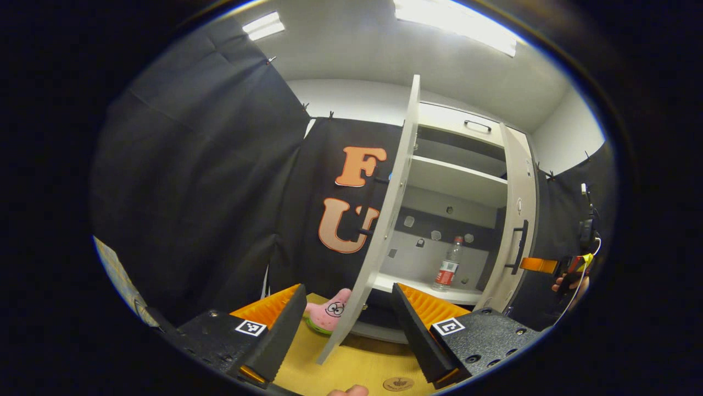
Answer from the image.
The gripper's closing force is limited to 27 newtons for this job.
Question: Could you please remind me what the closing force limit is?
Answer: The closing force limit is 27 newtons.

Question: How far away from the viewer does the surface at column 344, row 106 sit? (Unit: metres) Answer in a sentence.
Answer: The camera is 1.33 m from the surface at column 344, row 106.

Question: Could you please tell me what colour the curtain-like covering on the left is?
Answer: The covering on the left is black.

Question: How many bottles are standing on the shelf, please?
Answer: Just one bottle.

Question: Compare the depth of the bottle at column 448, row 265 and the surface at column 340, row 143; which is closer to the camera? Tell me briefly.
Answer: The bottle at column 448, row 265.

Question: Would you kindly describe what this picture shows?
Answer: A fisheye view shows a two-jawed gripper in front of an open white cabinet, with dark coverings on the walls and large orange letters behind the open door.

